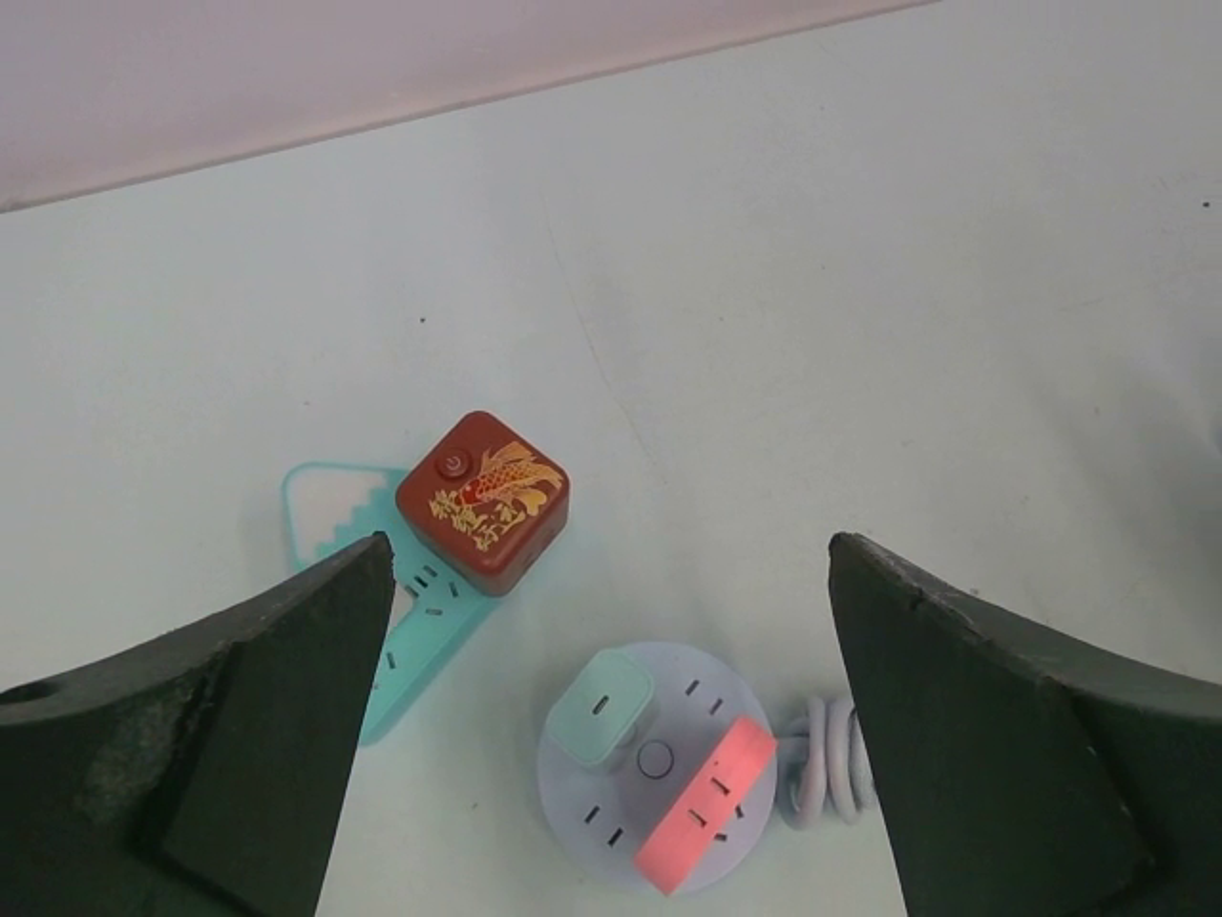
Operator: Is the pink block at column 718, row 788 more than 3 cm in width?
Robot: Nope.
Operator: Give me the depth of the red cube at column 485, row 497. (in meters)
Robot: 0.305 m.
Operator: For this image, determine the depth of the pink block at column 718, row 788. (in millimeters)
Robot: 251 mm.
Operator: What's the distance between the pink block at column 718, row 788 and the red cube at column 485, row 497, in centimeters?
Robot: 14.1 cm.
